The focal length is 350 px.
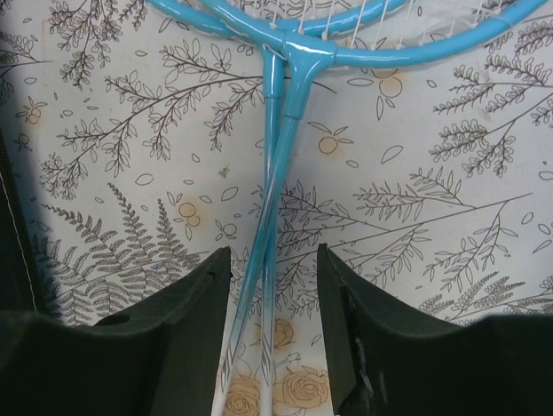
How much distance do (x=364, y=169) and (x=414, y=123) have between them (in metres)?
0.030

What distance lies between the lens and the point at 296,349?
0.636 ft

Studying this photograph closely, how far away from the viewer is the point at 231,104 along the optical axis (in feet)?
0.538

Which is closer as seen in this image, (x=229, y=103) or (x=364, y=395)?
(x=364, y=395)

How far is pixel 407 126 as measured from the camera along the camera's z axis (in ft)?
0.513

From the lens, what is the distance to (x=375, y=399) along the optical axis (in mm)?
67

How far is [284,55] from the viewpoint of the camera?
0.471 ft

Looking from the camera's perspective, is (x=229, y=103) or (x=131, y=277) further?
(x=131, y=277)

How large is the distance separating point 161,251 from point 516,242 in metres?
0.178

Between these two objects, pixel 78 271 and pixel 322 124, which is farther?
pixel 78 271

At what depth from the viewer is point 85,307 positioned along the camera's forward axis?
0.205 m

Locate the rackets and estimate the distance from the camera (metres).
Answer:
(285, 56), 0.144 metres

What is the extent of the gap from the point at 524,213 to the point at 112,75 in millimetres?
205

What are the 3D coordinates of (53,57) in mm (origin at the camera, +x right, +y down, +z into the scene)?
(-109, -73, 169)

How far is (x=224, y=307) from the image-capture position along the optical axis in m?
0.124

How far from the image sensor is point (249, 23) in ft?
0.456

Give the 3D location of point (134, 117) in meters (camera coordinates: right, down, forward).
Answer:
(-0.070, -0.044, 0.171)

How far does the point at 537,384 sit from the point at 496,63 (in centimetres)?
15.5
